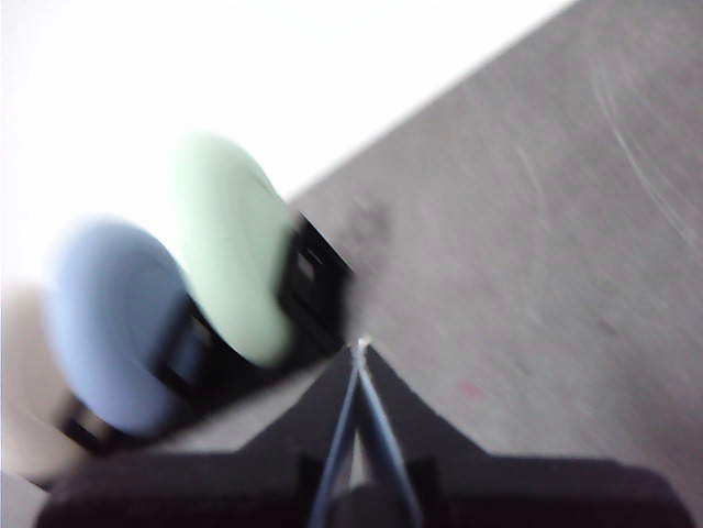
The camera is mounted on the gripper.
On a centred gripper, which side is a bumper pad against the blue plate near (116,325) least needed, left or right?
Right
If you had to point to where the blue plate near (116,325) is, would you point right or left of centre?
Left
